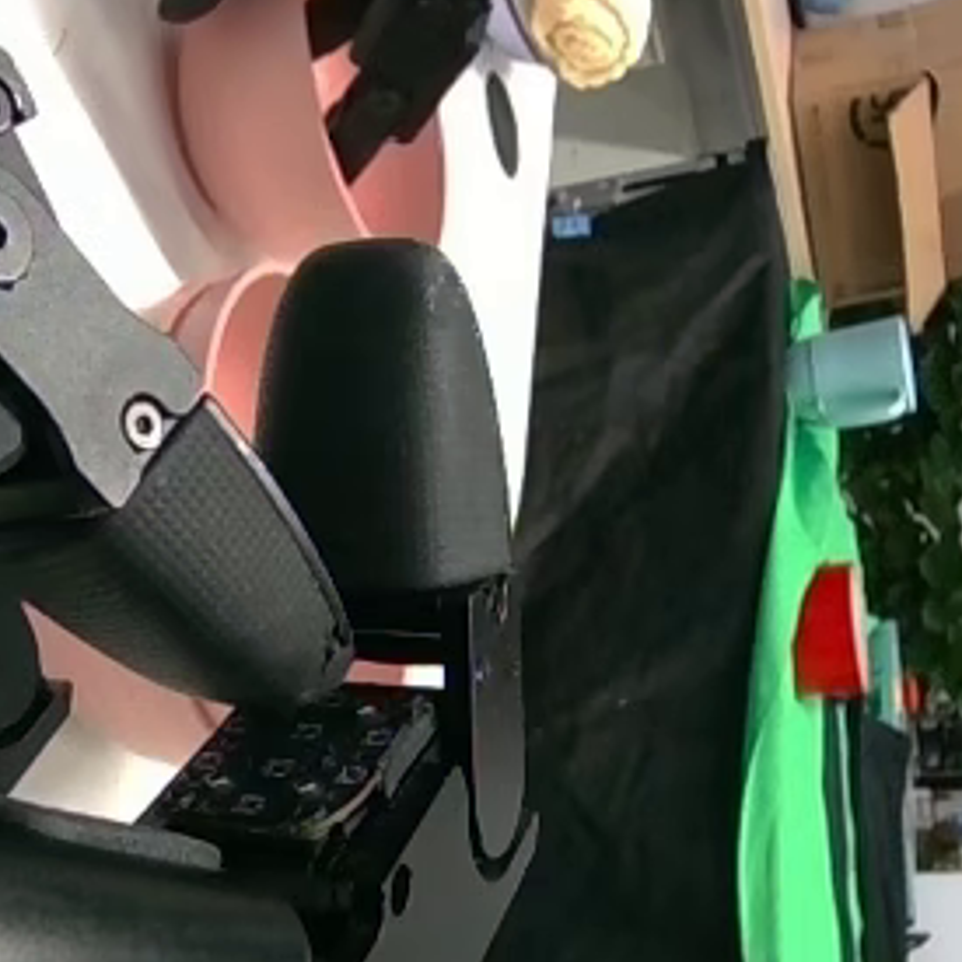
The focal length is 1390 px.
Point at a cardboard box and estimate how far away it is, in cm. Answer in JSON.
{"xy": [907, 117], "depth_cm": 166.6}
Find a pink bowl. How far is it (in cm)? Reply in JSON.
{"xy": [253, 96], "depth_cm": 37.6}
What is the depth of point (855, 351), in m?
1.023
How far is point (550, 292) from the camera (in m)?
1.029
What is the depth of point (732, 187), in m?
1.054
